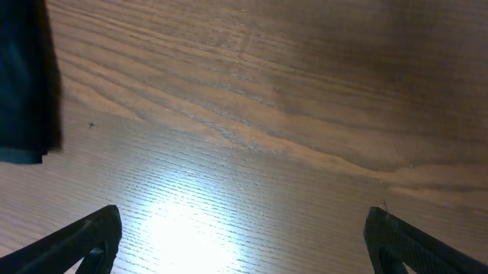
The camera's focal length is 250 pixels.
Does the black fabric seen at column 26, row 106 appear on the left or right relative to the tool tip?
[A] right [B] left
B
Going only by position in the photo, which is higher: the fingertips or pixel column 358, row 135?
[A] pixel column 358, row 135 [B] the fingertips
A
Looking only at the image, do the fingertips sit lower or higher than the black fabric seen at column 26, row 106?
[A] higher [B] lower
B
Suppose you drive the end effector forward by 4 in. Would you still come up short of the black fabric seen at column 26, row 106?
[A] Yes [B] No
A
